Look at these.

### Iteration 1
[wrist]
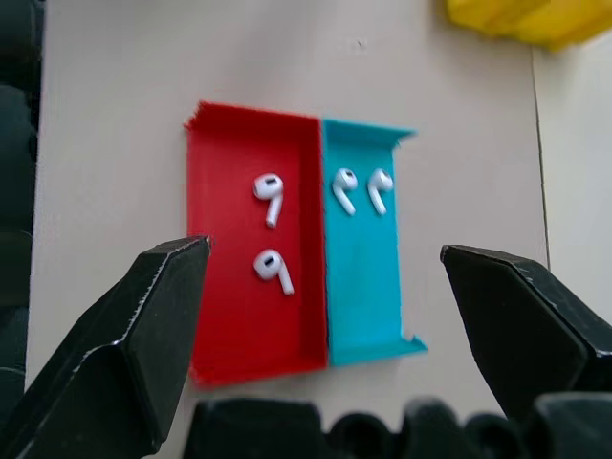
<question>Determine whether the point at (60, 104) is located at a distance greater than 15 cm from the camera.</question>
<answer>yes</answer>
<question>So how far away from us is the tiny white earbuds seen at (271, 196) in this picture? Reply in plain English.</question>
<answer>From the look of it, the tiny white earbuds seen at (271, 196) are 22.9 cm from the camera.</answer>
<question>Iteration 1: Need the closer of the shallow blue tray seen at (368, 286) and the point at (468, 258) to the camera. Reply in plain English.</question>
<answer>Out of the shallow blue tray seen at (368, 286) and the point at (468, 258), closest to the camera is the point at (468, 258).</answer>
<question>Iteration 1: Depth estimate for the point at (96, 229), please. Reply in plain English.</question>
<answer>The distance between the lens and the point at (96, 229) is 20.1 cm.</answer>

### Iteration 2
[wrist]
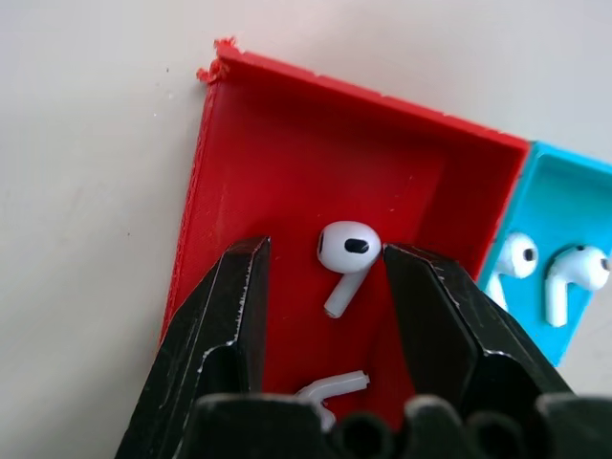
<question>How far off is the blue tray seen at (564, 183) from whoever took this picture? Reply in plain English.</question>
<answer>The blue tray seen at (564, 183) lies at roughly 11.4 cm from the camera.</answer>
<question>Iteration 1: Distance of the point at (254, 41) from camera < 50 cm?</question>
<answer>yes</answer>
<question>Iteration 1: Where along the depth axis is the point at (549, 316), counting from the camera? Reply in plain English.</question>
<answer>The distance between the camera and the point at (549, 316) comes out to 6.5 cm.</answer>
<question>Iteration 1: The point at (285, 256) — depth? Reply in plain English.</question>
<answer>The estimated depth of the point at (285, 256) from the camera is 23.4 cm.</answer>
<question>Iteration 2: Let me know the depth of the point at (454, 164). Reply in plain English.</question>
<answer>The estimated depth of the point at (454, 164) from the camera is 10.5 cm.</answer>
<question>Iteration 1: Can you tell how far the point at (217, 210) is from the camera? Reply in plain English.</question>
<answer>In camera coordinates, the point at (217, 210) has a depth of 22.3 cm.</answer>
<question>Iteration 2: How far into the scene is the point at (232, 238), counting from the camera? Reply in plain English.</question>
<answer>The distance between the lens and the point at (232, 238) is 10.3 cm.</answer>
